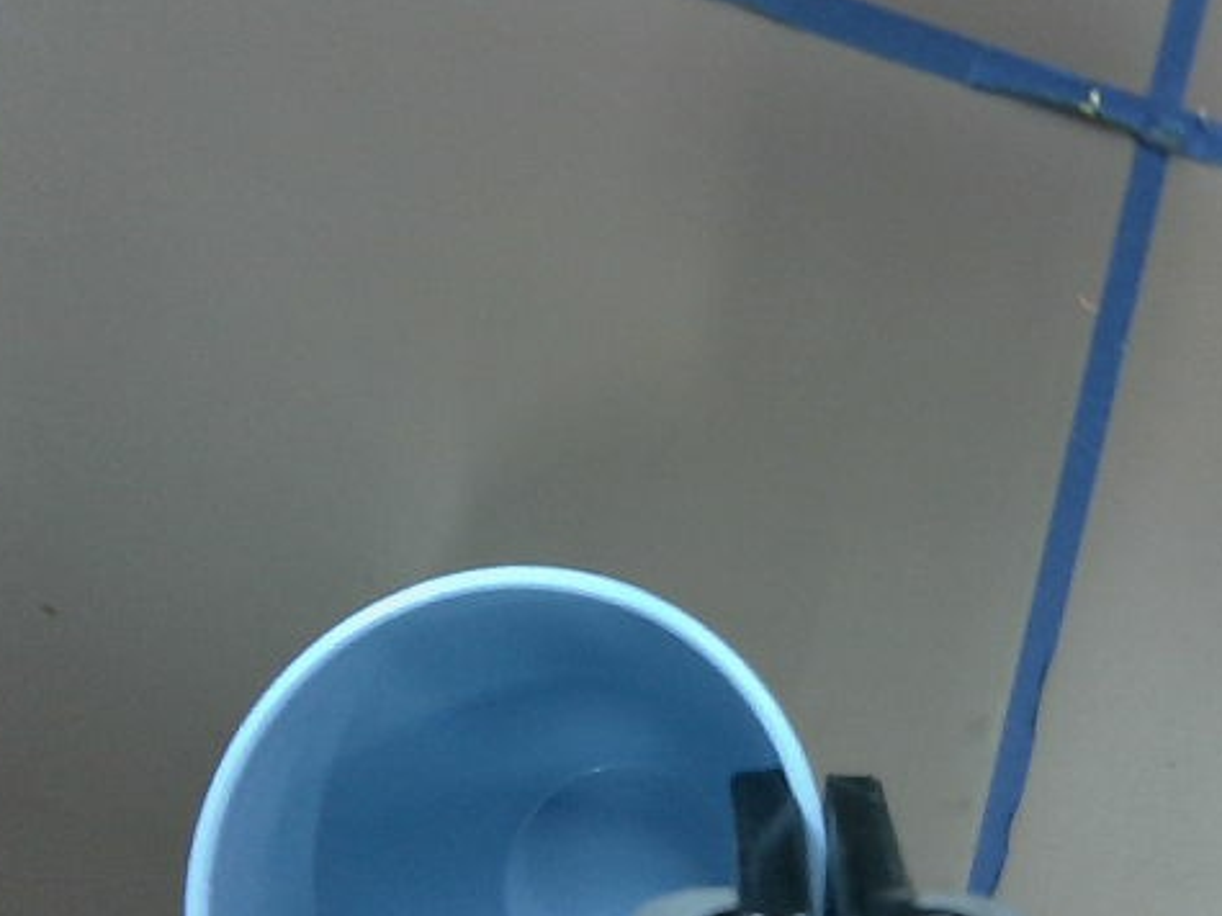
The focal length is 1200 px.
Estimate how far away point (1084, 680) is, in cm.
29.6
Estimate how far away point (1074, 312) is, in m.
0.278
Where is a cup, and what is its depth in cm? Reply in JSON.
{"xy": [500, 757], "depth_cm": 22.1}
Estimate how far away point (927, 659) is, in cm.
28.1
